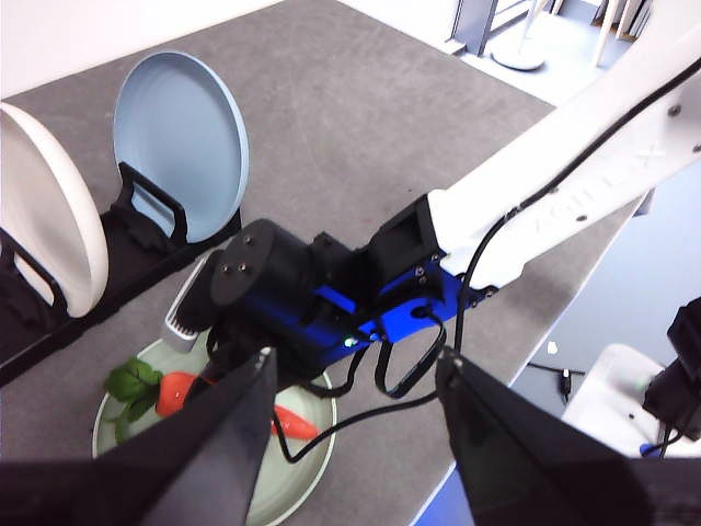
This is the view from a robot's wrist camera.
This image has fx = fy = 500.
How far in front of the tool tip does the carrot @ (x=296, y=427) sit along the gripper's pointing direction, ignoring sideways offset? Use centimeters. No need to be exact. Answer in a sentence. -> In the gripper's forward direction, the gap from the tips to the carrot @ (x=296, y=427) measures 25 centimeters.
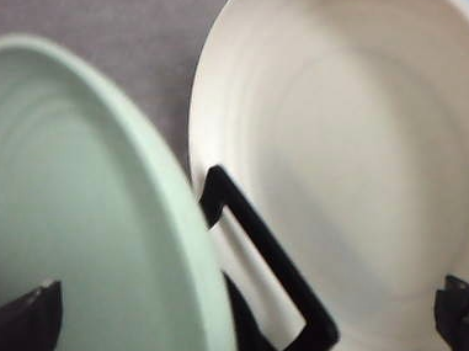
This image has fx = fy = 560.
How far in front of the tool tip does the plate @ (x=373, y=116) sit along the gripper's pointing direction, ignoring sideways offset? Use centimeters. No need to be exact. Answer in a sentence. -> In the gripper's forward direction, the gap from the tips to the plate @ (x=373, y=116) measures 14 centimeters.
